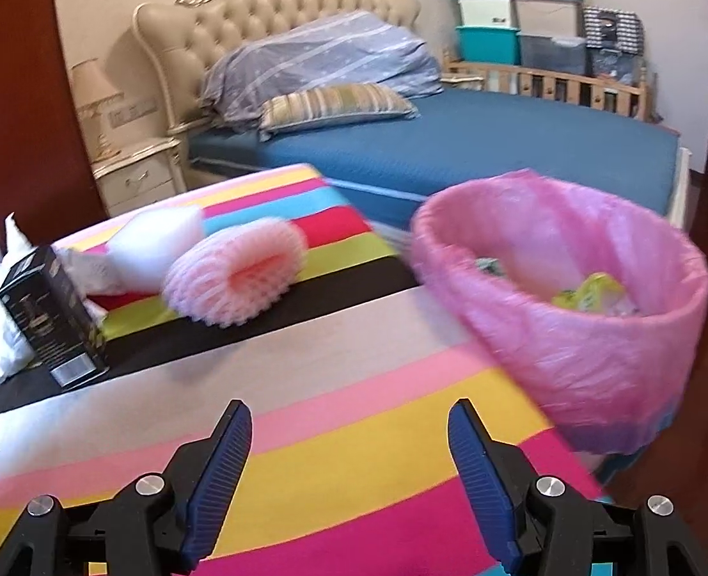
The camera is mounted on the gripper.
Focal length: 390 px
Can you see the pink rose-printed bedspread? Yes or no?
No.
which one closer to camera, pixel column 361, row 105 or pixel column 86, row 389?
It looks like pixel column 86, row 389 is nearer.
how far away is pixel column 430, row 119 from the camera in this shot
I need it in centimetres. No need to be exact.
131 cm, roughly.
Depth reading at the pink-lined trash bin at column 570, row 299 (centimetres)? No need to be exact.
It's roughly 31 cm from the lens.
